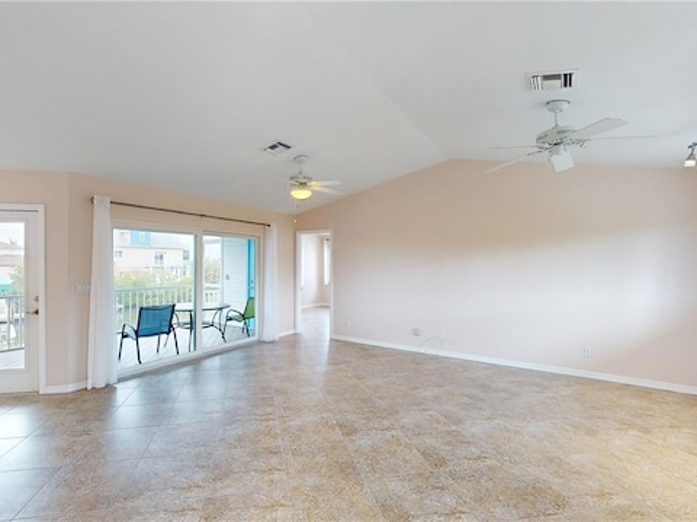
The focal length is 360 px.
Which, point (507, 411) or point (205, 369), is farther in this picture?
point (205, 369)

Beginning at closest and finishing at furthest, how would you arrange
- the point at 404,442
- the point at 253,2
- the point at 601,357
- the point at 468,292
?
the point at 253,2 → the point at 404,442 → the point at 601,357 → the point at 468,292

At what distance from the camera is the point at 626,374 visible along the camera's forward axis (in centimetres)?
487

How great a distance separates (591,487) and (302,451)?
205 centimetres

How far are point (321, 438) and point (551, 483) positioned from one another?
1710mm

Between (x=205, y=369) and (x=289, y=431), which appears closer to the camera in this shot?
(x=289, y=431)

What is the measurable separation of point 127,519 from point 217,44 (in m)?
3.03

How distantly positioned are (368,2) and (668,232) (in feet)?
15.4

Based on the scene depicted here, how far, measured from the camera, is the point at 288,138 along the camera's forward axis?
3940 millimetres

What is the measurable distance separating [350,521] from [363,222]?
5244 millimetres

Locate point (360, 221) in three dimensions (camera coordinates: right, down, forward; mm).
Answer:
(200, -763, 6871)

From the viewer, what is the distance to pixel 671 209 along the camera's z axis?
4668mm

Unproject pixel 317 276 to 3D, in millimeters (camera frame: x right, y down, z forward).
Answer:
(-1122, 522, 12089)

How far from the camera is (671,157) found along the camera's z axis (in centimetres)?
428

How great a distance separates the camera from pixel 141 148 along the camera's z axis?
356 cm

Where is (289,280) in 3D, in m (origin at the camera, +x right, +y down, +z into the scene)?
(-1.28, 0.42, 7.48)

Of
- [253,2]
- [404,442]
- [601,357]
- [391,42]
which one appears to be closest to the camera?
[253,2]

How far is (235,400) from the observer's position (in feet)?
12.5

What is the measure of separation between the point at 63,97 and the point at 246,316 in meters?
4.56

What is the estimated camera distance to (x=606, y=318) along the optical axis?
4.97 metres

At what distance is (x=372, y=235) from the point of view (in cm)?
674

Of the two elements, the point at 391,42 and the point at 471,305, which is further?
the point at 471,305

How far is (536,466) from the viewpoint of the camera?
9.28ft
